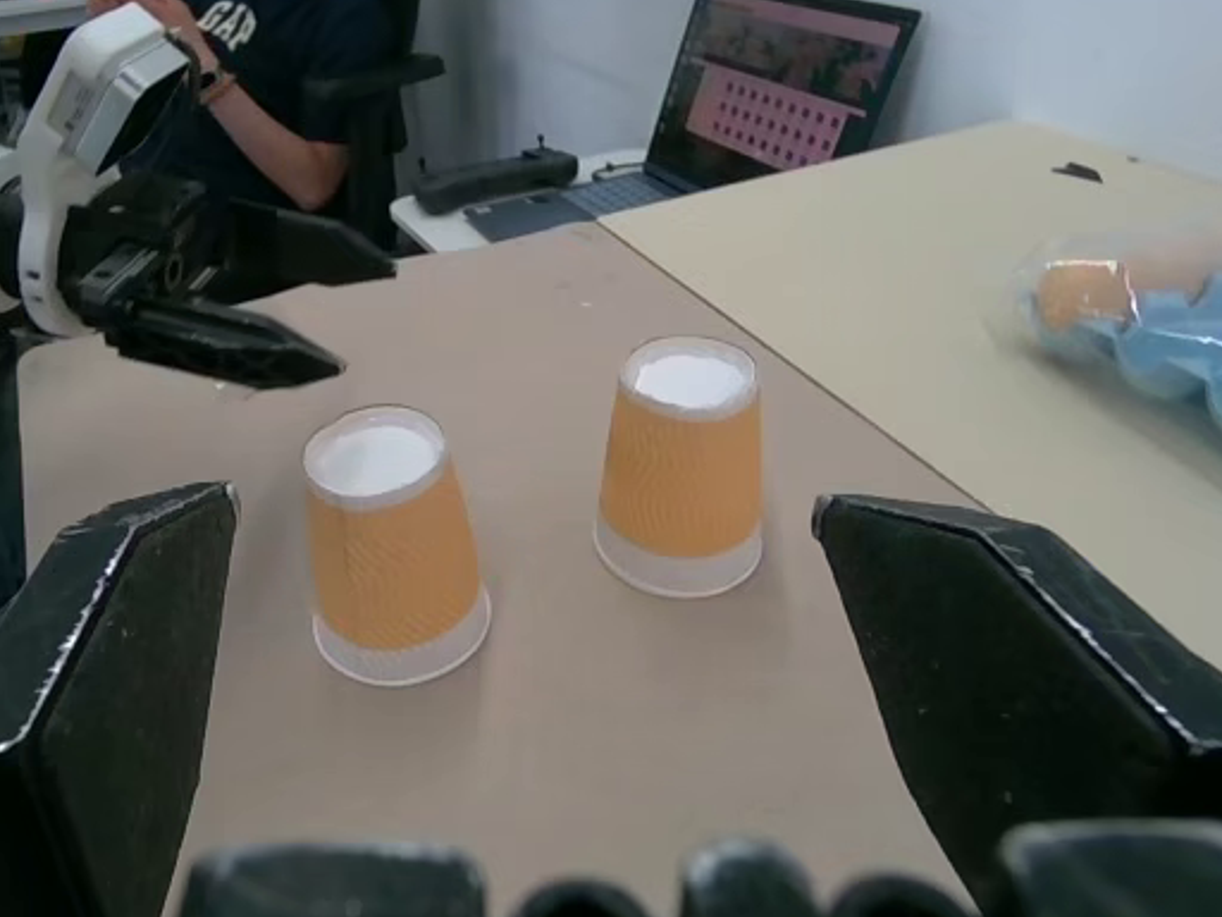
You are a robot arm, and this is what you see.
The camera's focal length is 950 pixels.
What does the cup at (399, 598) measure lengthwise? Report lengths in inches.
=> approx. 4.1 inches
